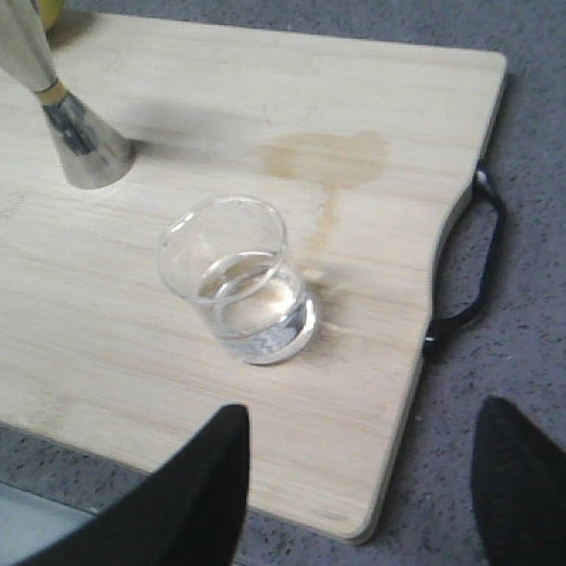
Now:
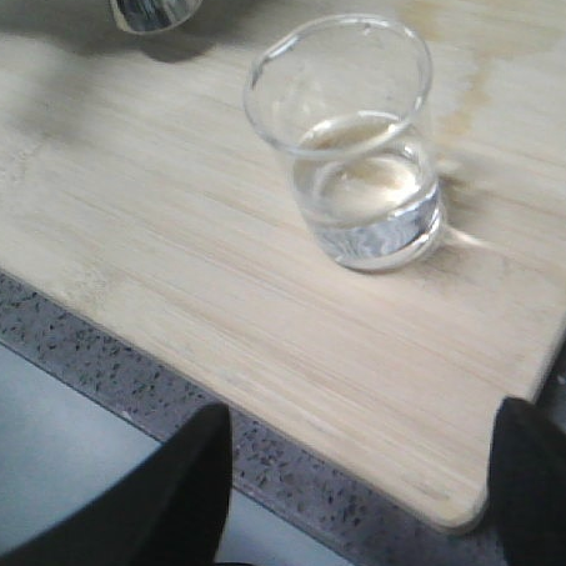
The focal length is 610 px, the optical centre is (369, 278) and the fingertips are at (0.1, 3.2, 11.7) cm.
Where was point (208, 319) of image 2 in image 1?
[149, 422]
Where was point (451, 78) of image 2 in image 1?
[309, 206]
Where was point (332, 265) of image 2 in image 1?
[241, 364]
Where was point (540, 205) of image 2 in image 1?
[383, 296]
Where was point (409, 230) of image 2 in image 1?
[290, 331]
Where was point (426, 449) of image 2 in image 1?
[328, 487]
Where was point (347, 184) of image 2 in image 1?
[241, 303]
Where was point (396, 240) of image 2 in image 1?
[283, 339]
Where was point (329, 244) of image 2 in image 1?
[235, 349]
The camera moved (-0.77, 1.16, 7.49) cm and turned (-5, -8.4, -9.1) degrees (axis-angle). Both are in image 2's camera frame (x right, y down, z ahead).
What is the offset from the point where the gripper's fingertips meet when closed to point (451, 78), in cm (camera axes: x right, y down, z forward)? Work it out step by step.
Match in image 1: (309, 206)
Lens distortion: small
Corrected for the turn = (309, 206) rotated by (5, 8.4, 9.1) degrees = (415, 150)
Parallax in y = 150 − 78 = 72 px
Pixels from centre = 150 − 278 = -128 px
Depth = (focal length × move down − pixels from centre × move ahead) ÷ parallax = (610 × 1.16 − (-128) × 7.49) ÷ 72 = (707.6 − (-958.72)) ÷ 72 = 1666.32 ÷ 72 = 23.1 cm
Right of the camera = (x − centre x) × depth ÷ focal length = (451 − 369) × 23.1 ÷ 610 = 3.1 cm
Down from the camera = (y − centre y) × depth ÷ focal length = (78 − 278) × 23.1 ÷ 610 = -7.6 cm
Offset = (right, down, depth) − fingertips = (3.1, -7.6, 23.1) − (0.1, 3.2, 11.7) = (3.0, -10.8, 11.4) cm
Would closing now pinch that exact spot? no
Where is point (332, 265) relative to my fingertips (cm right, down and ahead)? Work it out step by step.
Match in image 1: (241, 364)
Lens distortion: small
Corrected for the turn = (241, 364) rotated by (5, 8.4, 9.1) degrees = (325, 295)
Parallax in y = 295 − 265 = 30 px
Pixels from centre = 295 − 278 = 17 px
Depth = (focal length × move down − pixels from centre × move ahead) ÷ parallax = (610 × 1.16 − 17 × 7.49) ÷ 30 = (707.6 − 127.33) ÷ 30 = 580.27 ÷ 30 = 19.3 cm
Right of the camera = (x − centre x) × depth ÷ focal length = (332 − 369) × 19.3 ÷ 610 = -1.2 cm
Down from the camera = (y − centre y) × depth ÷ focal length = (265 − 278) × 19.3 ÷ 610 = -0.4 cm
Offset = (right, down, depth) − fingertips = (-1.2, -0.4, 19.3) − (0.1, 3.2, 11.7) = (-1.3, -3.6, 7.6) cm
Would closing now pinch that exact spot? no
